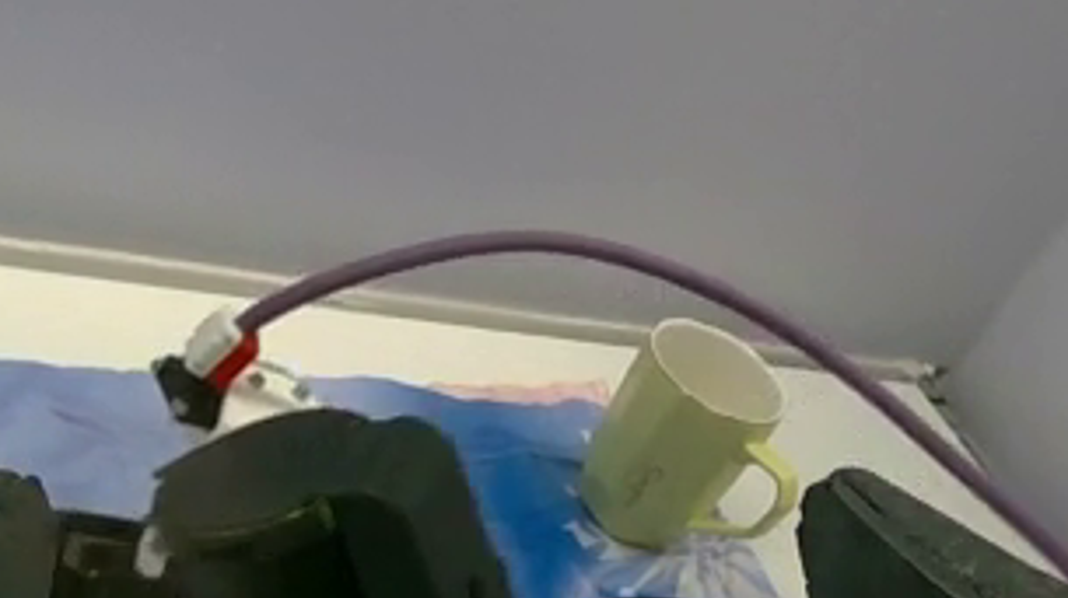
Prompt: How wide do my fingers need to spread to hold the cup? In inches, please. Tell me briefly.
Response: It's about 4 inches across.

